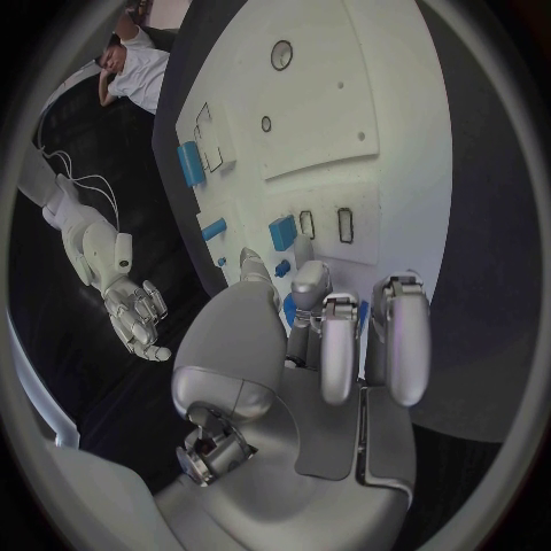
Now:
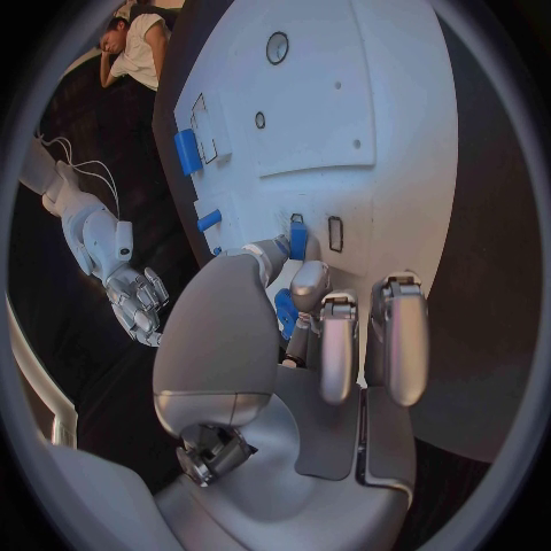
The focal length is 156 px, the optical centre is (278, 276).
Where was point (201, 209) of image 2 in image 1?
[204, 220]
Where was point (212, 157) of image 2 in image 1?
[218, 165]
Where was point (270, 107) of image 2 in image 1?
[276, 110]
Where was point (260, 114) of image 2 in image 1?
[265, 118]
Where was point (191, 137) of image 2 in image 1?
[193, 148]
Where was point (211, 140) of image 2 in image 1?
[217, 148]
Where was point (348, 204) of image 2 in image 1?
[356, 195]
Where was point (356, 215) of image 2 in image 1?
[364, 204]
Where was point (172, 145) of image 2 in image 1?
[173, 160]
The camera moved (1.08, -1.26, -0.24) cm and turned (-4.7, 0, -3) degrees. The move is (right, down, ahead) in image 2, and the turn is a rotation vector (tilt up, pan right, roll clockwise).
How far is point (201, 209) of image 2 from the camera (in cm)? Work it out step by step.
Match in image 1: (204, 220)
Lens distortion: too large to triangulate
Depth ≈ 27.8 cm
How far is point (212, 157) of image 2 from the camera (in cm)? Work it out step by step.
Match in image 1: (218, 165)
Lens distortion: too large to triangulate
Depth ≈ 15.6 cm
